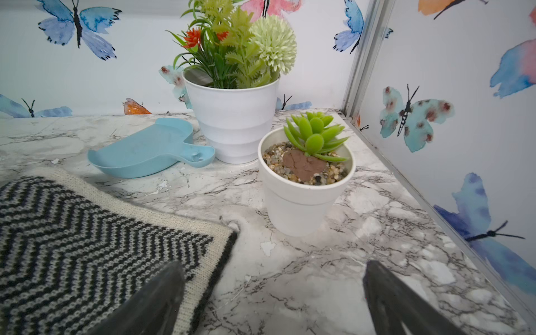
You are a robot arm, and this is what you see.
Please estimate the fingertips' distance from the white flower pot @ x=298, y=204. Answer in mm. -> Roughly 74 mm.
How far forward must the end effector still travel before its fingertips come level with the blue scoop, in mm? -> Approx. 209 mm.
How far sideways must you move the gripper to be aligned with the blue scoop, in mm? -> About 194 mm left, I think.
